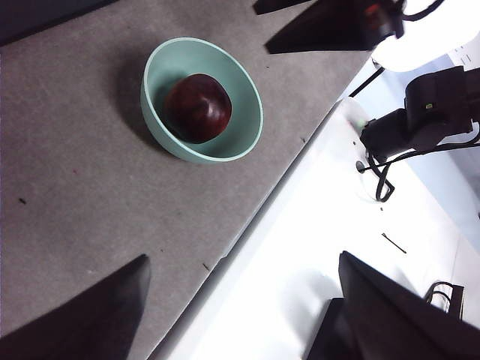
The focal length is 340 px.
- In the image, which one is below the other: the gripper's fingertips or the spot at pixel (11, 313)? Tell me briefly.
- In the image, the spot at pixel (11, 313) is below the gripper's fingertips.
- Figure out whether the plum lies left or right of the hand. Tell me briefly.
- Hmm, left.
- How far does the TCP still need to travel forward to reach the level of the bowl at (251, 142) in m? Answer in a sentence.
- That'd be 0.21 m.
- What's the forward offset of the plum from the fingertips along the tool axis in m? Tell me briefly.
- Approximately 0.20 m.
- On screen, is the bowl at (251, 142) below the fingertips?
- No.
